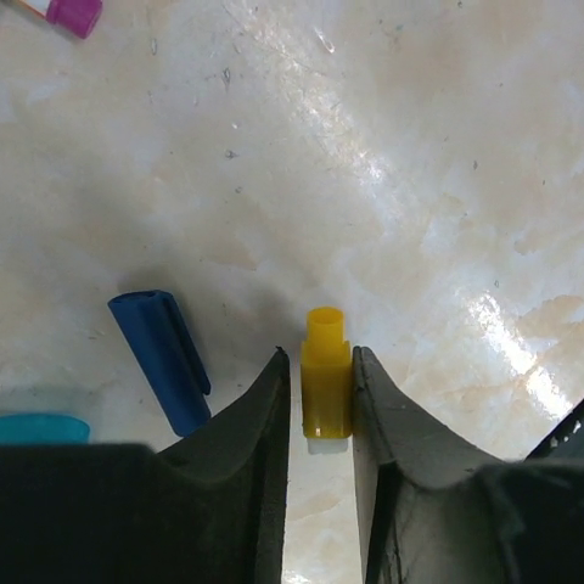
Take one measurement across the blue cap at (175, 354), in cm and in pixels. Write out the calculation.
Actual size ≈ 1.4 cm
Opposite edges: (143, 371), (194, 344)
Size in pixels = √((194 - 143)² + (371 - 344)²) = 58 px
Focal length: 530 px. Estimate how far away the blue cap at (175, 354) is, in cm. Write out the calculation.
Depth = focal length × actual size / size in pixels = 530 × 1.4 / 58 = 12.8 cm
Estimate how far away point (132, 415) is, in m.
0.143
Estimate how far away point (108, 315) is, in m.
0.133
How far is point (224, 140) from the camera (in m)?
0.129
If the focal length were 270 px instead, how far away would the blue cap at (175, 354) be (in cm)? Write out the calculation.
Depth = focal length × actual size / size in pixels = 270 × 1.4 / 58 = 6.5 cm
